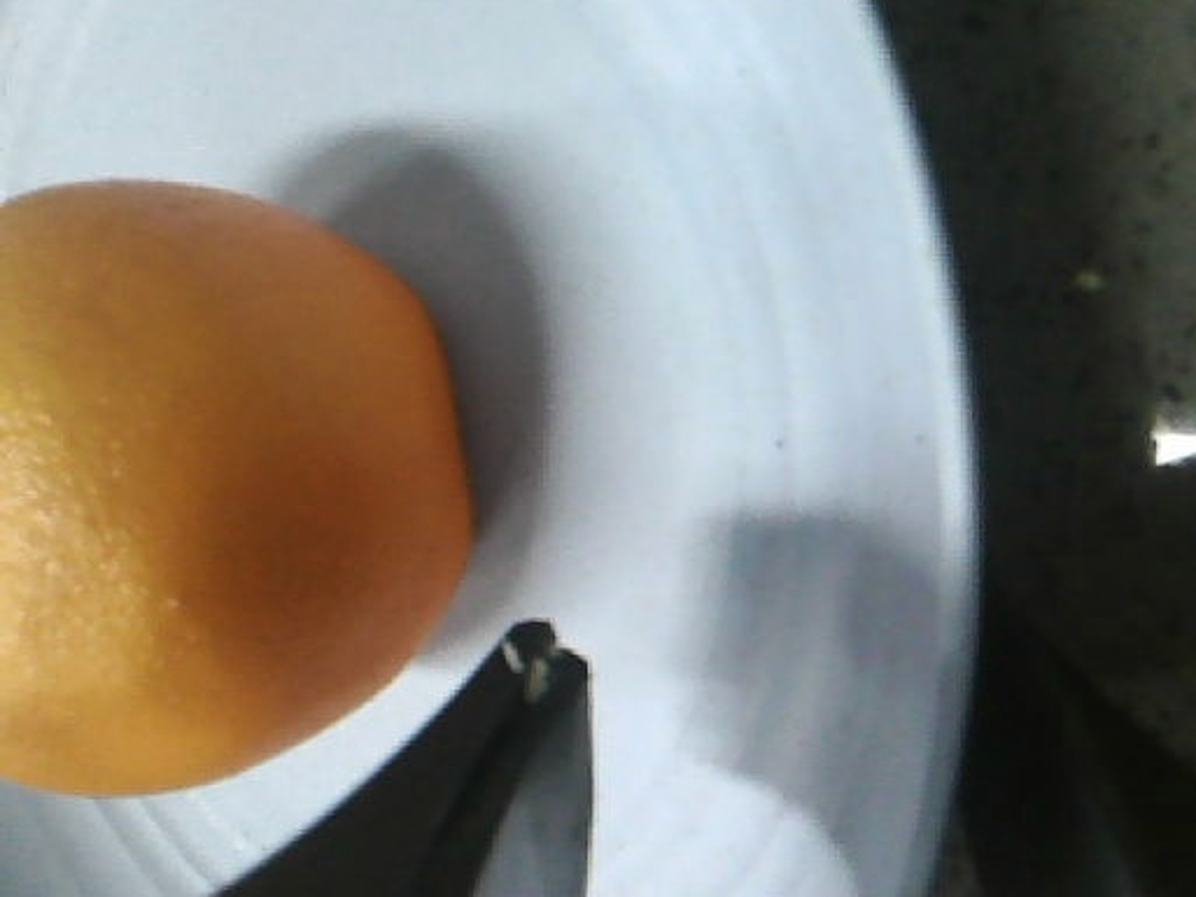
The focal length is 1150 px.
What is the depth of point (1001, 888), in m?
0.104
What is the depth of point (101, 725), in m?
0.124
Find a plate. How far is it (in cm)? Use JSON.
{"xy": [588, 87], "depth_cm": 14.8}
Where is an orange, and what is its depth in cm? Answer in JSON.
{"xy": [236, 504], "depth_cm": 12.4}
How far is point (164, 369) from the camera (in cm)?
12.3
